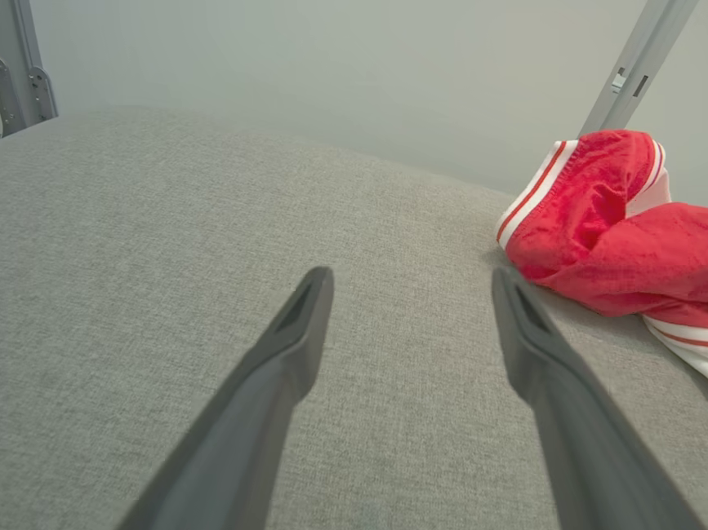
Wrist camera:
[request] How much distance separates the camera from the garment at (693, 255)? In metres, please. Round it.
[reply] 0.22 metres
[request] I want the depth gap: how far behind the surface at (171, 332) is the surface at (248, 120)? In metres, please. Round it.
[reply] 0.53 metres
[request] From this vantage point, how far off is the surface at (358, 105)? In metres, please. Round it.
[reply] 0.69 metres
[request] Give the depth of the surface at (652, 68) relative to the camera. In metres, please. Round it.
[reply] 0.58 metres
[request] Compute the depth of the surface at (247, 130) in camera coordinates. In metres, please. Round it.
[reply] 0.43 metres
